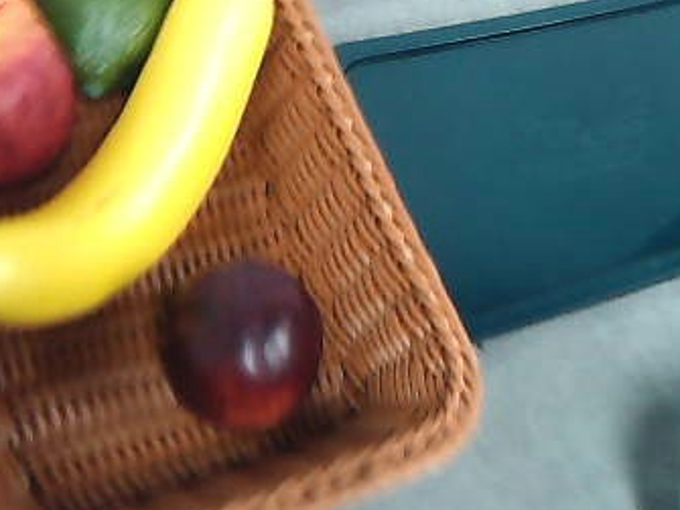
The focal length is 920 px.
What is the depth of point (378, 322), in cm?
37.2
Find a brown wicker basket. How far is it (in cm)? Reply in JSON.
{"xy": [413, 315], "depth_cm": 35.9}
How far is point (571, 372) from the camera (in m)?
0.431
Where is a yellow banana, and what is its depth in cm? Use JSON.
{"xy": [108, 192], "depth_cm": 34.1}
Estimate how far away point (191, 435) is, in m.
0.361
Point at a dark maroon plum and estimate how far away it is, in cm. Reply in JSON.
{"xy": [242, 344], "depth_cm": 31.9}
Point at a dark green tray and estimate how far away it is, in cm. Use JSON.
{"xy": [583, 149], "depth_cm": 47.7}
